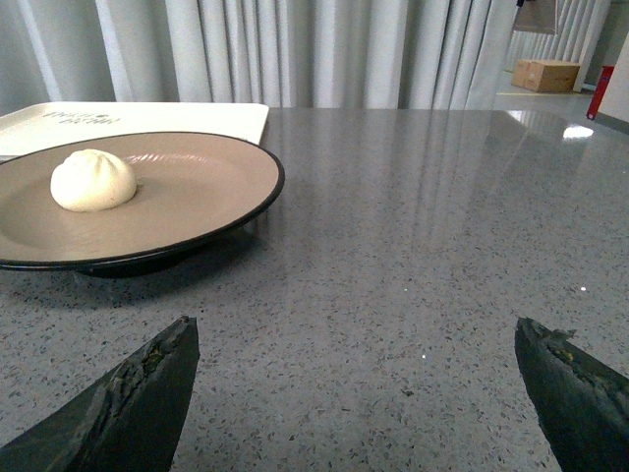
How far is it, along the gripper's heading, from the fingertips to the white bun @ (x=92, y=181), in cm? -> approximately 18.4 cm
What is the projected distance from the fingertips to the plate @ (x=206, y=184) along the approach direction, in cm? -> approximately 23.2 cm
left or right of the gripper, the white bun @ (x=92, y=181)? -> left
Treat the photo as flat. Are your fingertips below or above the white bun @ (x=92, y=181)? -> below
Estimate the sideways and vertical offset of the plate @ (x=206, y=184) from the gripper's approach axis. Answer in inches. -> left 3.9 in, down 2.1 in
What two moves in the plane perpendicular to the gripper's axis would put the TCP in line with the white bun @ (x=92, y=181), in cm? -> left 16.7 cm, down 3.2 cm
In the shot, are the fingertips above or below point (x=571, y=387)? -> above
